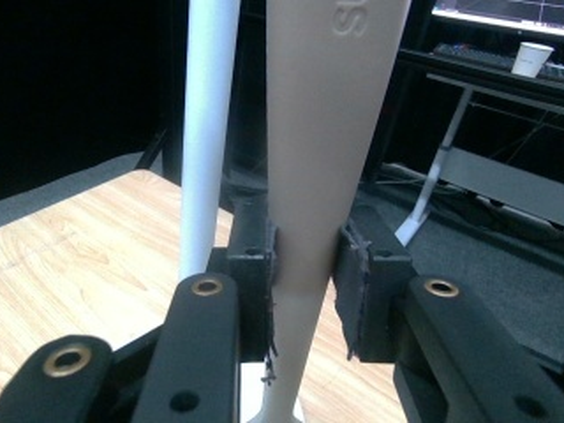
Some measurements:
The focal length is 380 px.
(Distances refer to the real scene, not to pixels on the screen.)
The Euclidean distance from point (92,133) to point (554,101) measures 152.7 cm.
The estimated depth of point (92,133) from the camera is 153.2 cm.
Ranking point (27,404) and point (388,249) by depth, the farther comes out as point (388,249).
Looking through the camera, point (554,101) is about 84.5 cm away.
The range from the camera to point (30,122) is 130.8 cm.
Comparing point (533,131) and point (247,249), the more distant object is point (533,131).
Between point (533,131) and point (30,122), the distance is 193.7 cm.
The estimated distance from point (388,249) to point (27,404) is 6.5 cm.
